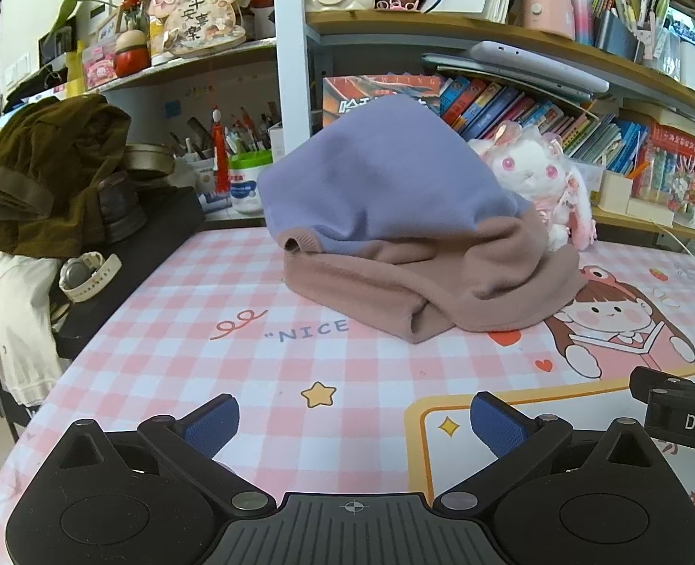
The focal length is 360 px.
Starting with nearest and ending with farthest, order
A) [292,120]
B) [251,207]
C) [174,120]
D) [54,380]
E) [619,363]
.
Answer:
1. [619,363]
2. [54,380]
3. [292,120]
4. [251,207]
5. [174,120]

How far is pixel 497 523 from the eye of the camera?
48 mm

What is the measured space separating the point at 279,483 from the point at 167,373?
150 mm

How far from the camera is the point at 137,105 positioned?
0.636m

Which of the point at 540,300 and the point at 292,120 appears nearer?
the point at 540,300

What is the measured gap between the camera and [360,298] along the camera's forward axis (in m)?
0.339

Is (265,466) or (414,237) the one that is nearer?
(265,466)

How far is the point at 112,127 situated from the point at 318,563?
624 millimetres

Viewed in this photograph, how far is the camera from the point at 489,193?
33.7 centimetres

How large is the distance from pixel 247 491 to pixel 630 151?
0.767 metres

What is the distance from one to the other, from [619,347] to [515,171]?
25.8 centimetres

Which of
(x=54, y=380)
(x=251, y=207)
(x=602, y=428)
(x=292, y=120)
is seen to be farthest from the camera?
(x=251, y=207)

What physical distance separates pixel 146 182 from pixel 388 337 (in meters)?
0.536

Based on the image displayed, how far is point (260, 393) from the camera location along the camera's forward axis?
0.257 metres

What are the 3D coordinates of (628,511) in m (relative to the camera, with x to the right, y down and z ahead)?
(0.053, 0.042, 0.041)

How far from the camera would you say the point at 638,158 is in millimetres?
487

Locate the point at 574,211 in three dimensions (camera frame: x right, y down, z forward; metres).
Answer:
(0.318, -0.106, 0.425)

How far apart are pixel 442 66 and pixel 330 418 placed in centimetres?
50.4

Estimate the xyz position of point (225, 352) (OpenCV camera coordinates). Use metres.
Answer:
(-0.108, 0.061, 0.299)

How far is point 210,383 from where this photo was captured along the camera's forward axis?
266 mm

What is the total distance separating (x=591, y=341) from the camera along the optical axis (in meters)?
0.287

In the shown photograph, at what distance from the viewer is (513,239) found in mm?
328

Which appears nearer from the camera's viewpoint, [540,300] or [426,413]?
[426,413]
